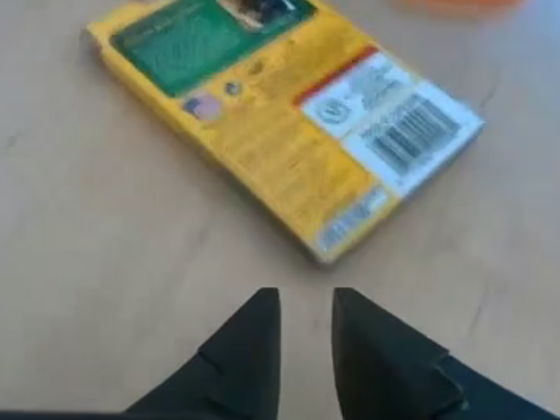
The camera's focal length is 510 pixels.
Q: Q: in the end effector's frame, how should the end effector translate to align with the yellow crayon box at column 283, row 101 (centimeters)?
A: 0.2 to the left, 3.8 up
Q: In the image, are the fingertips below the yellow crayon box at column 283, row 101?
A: yes
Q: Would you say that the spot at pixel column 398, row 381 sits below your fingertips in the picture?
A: yes
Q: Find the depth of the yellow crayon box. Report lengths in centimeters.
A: 14.9
